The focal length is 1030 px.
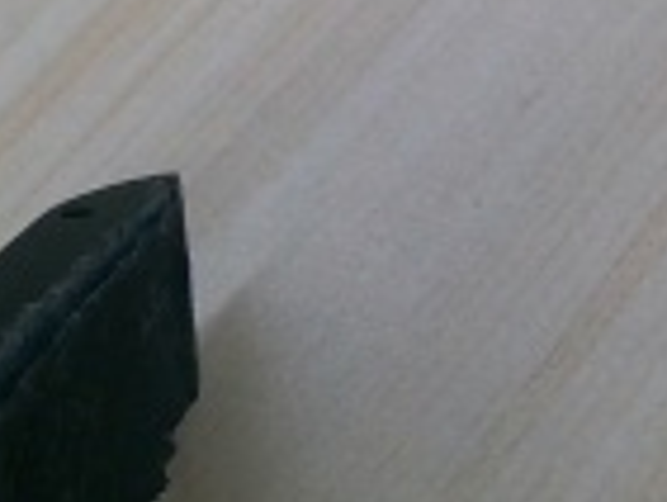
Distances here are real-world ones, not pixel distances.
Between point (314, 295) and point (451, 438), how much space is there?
2.1 cm

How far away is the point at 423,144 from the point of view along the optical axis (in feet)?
0.38

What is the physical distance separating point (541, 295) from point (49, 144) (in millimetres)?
58

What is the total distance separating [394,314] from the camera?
10.8 cm

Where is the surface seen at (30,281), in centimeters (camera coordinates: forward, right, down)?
(7.4, -2.0, 0.2)

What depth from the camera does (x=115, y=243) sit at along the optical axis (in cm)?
8.0

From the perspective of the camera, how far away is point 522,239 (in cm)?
10.9

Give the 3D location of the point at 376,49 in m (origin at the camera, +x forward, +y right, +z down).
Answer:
(0.120, 0.005, -0.024)

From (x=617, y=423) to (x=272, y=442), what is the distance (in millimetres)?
34

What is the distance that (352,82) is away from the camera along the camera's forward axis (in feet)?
0.39

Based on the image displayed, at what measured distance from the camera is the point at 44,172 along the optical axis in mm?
120

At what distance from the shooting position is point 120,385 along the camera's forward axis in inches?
3.14

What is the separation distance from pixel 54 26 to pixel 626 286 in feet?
0.24

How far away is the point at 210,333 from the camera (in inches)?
4.33

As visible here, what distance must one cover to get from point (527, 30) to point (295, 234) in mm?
36

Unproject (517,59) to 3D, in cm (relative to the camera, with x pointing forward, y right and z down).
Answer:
(11.7, 2.2, -2.2)

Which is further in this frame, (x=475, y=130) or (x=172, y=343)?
(x=475, y=130)

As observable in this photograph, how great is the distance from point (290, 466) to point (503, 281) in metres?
0.03

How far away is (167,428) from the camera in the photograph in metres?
0.09
